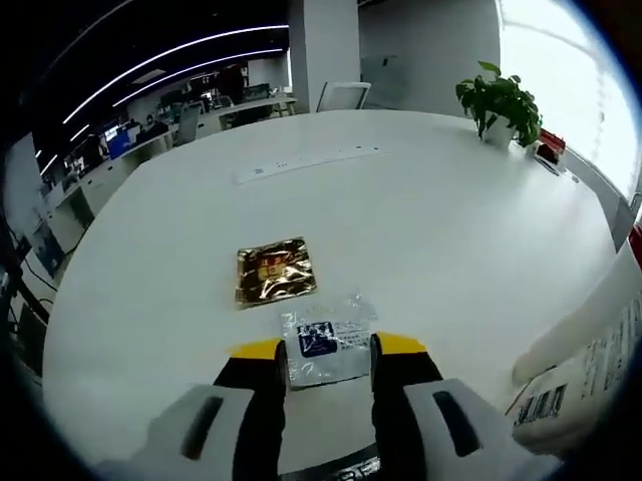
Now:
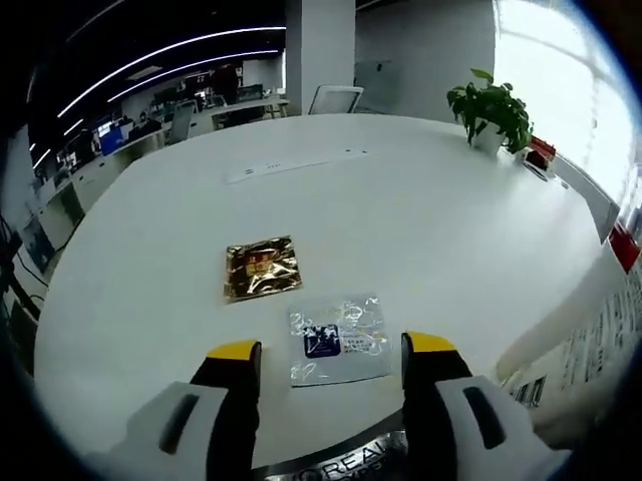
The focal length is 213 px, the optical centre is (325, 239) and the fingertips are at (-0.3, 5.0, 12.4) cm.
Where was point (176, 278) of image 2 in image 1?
[185, 282]
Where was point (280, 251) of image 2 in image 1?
[293, 253]
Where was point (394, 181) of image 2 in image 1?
[407, 178]
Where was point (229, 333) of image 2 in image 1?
[242, 335]
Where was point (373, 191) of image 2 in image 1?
[386, 189]
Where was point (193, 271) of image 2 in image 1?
[203, 275]
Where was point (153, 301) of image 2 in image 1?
[163, 306]
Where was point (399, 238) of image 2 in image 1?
[414, 237]
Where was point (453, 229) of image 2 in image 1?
[468, 227]
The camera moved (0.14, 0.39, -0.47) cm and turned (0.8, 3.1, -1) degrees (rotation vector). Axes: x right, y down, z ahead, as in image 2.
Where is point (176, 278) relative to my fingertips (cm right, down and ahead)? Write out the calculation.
Same point in image 1: (185, 282)
Lens distortion: too large to triangulate
Estimated depth ≈ 16.3 cm
Right of the camera ≈ -14.3 cm
Down from the camera ≈ 3.6 cm
Offset = (right, down, depth) - fingertips = (-14.3, 3.6, 16.3) - (-0.3, 5.0, 12.4) = (-14.0, -1.4, 3.9) cm
Between the fingers? no
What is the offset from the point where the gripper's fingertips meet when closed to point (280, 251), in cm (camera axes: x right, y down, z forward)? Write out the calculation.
Same point in image 1: (293, 253)
Lens distortion: small
Corrected for the turn = (293, 253) rotated by (-0.8, -3.1, 1) degrees = (281, 255)
Parallax in y = 255 - 251 = 4 px, too small to triangulate
Estimated depth ≈ 19.2 cm
Right of the camera ≈ -4.2 cm
Down from the camera ≈ 1.0 cm
Offset = (right, down, depth) - fingertips = (-4.2, 1.0, 19.2) - (-0.3, 5.0, 12.4) = (-3.9, -4.0, 6.8) cm
Between the fingers? no
